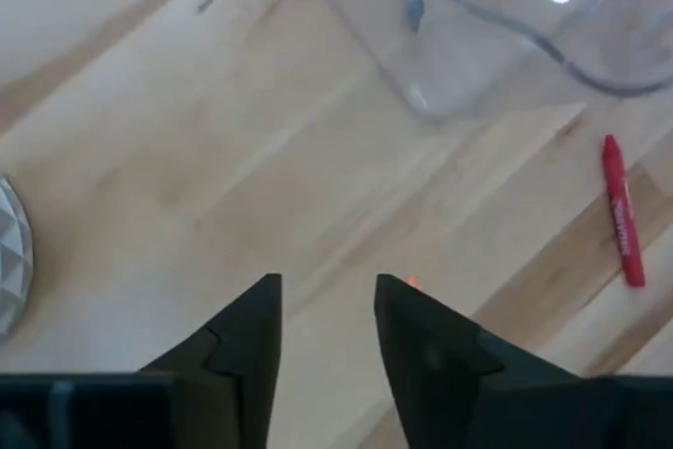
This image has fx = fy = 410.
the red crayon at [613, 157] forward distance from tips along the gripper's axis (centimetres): 13
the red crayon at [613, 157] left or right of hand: right
